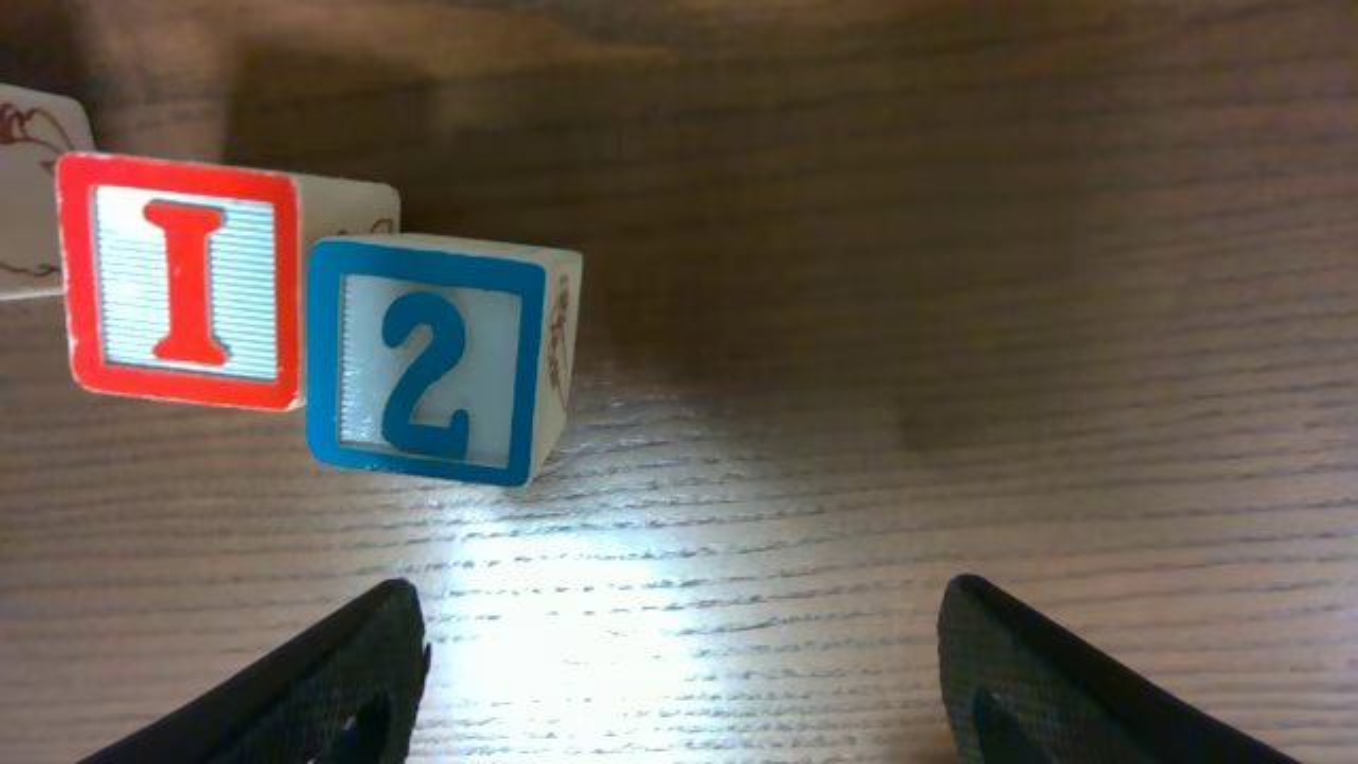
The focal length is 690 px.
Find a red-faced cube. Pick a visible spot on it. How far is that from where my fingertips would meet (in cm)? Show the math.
Where the fingertips would meet: at (671, 631), depth ≈ 9.5 cm
Red-faced cube: at (192, 236), depth ≈ 8.3 cm
Forward = object depth - fingertip depth = 8.3 - 9.5 = -1.2 cm
Right of the fingertips ≈ -5.8 cm
Down from the fingertips ≈ -5.2 cm
Total distance = √(forward² + right² + down²) = √((-1.2)² + (-5.8)² + (-5.2)²) = 7.9 cm
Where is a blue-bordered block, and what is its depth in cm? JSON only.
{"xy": [440, 315], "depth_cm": 8.3}
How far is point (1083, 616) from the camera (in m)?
0.125
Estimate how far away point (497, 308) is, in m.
0.083
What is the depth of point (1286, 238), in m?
0.110
